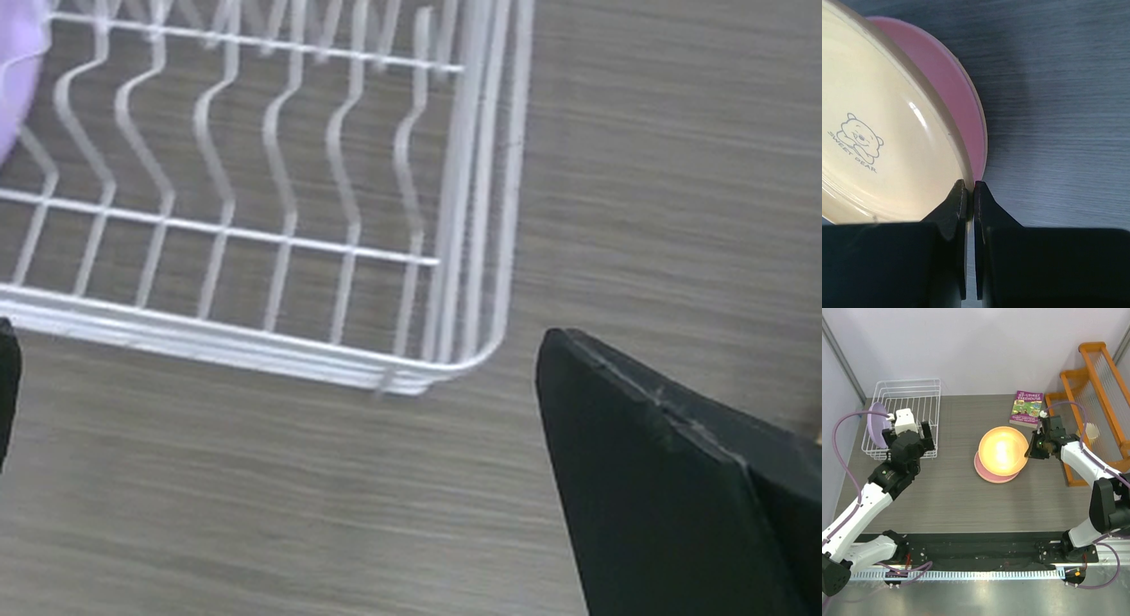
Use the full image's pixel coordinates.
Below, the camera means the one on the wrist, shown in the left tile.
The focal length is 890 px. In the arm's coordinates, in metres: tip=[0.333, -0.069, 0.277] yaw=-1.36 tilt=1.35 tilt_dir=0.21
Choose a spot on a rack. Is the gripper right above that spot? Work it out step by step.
Rack: at (238, 112)
Spot straight below the gripper: (294, 558)
Error right in the image: about -0.029 m
Error up in the image: about 0.222 m
Image right, in the arm's axes = (cos(yaw), sin(yaw)) = (cos(-1.36), sin(-1.36)) = (0.209, -0.978)
Image up, in the arm's axes = (-sin(yaw), cos(yaw)) = (0.978, 0.209)
Move = error right * image right + error up * image up = -0.029 * (0.209, -0.978) + 0.222 * (0.978, 0.209) = (0.211, 0.075) m
New position = tip + move = (0.333, -0.069) + (0.211, 0.075) = (0.544, 0.006) m
Length of the move = sqrt(0.211^2 + 0.075^2) = 0.224 m
Lined up (within 0.02 m)? 0.224 >= 0.02, so no
